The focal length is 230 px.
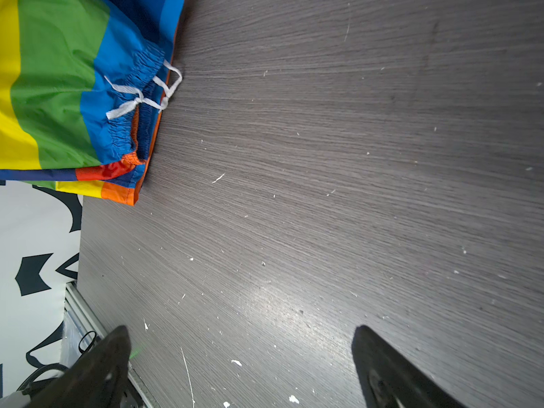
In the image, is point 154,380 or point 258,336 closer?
point 258,336

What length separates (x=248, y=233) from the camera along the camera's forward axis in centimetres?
26.3

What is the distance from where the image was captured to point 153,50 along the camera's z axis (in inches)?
10.63

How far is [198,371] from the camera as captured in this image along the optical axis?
1.018 feet

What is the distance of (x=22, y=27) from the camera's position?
219 millimetres

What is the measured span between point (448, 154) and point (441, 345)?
127mm

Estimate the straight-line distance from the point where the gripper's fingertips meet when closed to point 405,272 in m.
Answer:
0.147

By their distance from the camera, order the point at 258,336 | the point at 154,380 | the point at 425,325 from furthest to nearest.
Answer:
the point at 154,380 → the point at 258,336 → the point at 425,325

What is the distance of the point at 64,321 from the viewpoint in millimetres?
580

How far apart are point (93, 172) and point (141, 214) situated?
0.357ft

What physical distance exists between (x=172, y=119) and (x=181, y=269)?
21.0 cm

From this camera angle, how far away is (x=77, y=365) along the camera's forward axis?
0.064 metres

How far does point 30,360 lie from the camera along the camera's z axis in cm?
54.0

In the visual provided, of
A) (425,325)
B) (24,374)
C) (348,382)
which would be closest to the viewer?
(425,325)

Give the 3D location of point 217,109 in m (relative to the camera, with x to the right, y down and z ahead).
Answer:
(-0.071, -0.112, 0.285)

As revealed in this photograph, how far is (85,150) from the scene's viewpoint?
0.275m

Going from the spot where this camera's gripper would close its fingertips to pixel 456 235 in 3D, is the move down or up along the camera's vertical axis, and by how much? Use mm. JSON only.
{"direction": "up", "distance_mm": 31}

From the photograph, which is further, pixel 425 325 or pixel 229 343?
pixel 229 343

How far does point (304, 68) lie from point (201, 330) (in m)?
0.325

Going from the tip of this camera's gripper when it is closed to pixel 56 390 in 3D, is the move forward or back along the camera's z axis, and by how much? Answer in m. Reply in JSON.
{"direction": "back", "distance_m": 0.038}

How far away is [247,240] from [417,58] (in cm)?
21.3

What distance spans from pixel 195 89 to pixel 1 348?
755 mm

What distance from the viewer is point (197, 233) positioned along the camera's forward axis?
0.308m

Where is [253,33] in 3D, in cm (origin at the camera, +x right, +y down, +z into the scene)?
(-2.2, -17.8, 25.4)

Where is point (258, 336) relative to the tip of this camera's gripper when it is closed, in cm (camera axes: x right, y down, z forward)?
(-0.6, 9.1, 16.5)

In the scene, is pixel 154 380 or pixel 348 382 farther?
pixel 154 380

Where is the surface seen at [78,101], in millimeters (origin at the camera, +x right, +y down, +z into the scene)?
(-238, -119, 257)
